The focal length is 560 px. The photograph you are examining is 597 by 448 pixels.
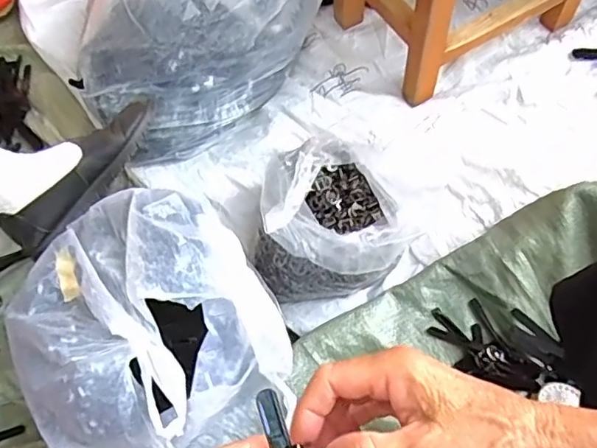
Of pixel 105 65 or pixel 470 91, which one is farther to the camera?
pixel 470 91

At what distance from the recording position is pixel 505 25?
0.821 m

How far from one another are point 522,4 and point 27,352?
0.789 metres

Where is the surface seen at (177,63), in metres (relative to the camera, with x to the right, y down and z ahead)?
(-0.159, -0.210, 0.738)

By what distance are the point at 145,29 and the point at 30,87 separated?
294 millimetres

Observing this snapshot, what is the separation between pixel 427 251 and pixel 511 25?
0.364 metres

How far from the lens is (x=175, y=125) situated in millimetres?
782

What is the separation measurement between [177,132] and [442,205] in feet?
1.258

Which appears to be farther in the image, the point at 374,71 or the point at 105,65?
the point at 374,71

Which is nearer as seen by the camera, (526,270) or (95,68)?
(526,270)

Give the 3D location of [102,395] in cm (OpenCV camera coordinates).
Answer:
(-18.7, 16.3, 53.7)

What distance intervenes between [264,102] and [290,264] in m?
0.289

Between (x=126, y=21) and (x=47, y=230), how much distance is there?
0.288 meters

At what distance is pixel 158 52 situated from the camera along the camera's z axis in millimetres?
731

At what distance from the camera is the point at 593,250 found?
0.650 metres

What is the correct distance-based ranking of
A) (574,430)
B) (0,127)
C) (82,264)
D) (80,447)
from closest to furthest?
(574,430) < (80,447) < (82,264) < (0,127)

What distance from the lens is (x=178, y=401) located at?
52.9 centimetres

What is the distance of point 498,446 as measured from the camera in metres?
0.253

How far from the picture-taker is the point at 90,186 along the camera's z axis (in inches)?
27.58

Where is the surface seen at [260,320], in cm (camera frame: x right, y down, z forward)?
(-3.9, 10.0, 57.9)

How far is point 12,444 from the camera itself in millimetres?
660

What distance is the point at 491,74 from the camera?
0.873 m

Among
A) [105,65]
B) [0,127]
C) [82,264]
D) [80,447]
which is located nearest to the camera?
[80,447]
